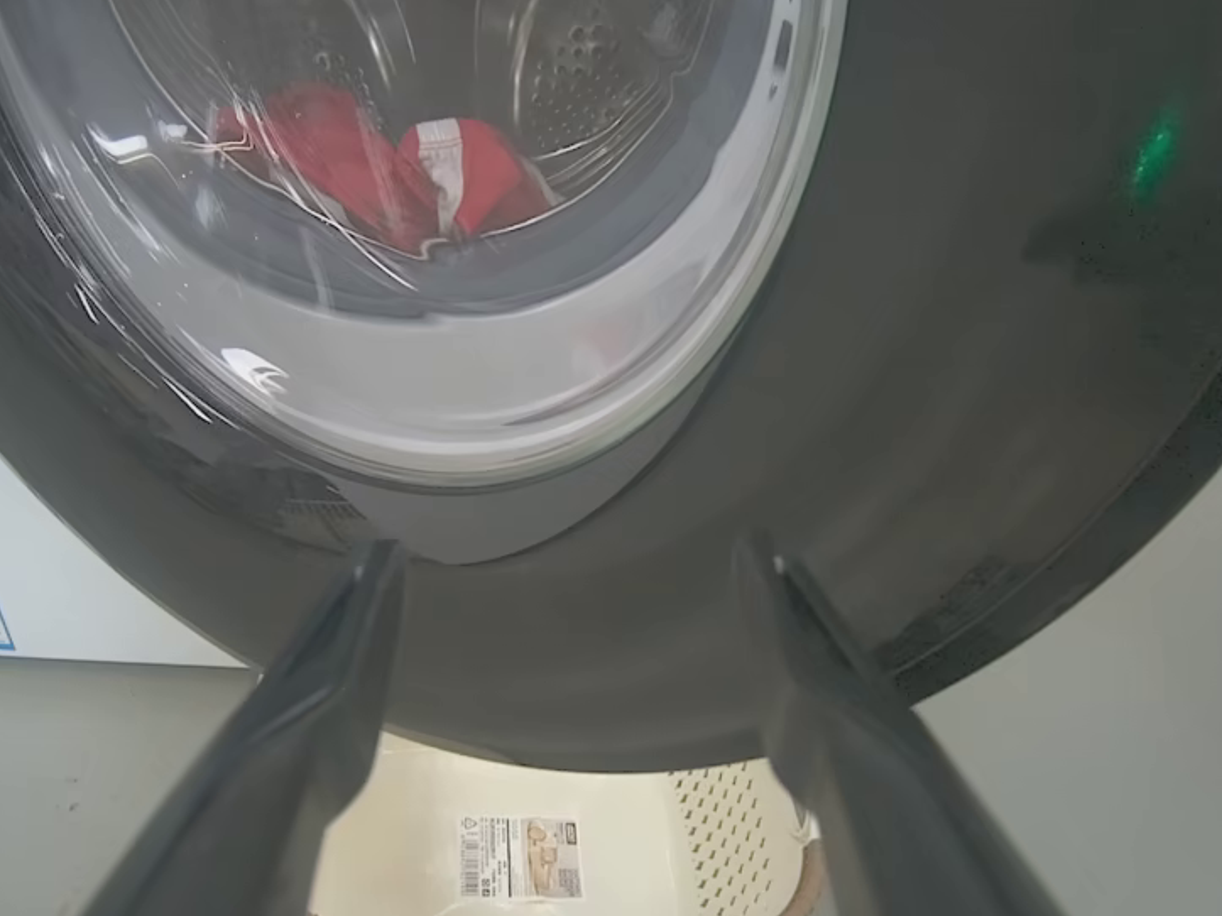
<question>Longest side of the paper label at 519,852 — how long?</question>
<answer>around 8.1 cm</answer>
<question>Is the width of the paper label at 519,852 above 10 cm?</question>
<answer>no</answer>
